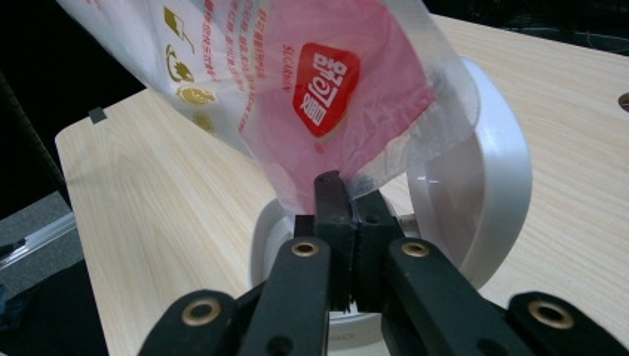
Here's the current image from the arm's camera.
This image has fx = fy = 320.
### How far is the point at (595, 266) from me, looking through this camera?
0.225 m

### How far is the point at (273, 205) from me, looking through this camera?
0.180 m

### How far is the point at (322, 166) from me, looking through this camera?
0.127 m

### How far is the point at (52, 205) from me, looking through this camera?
1.283 m

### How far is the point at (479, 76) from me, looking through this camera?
0.075 m

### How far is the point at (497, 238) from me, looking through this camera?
0.086 m

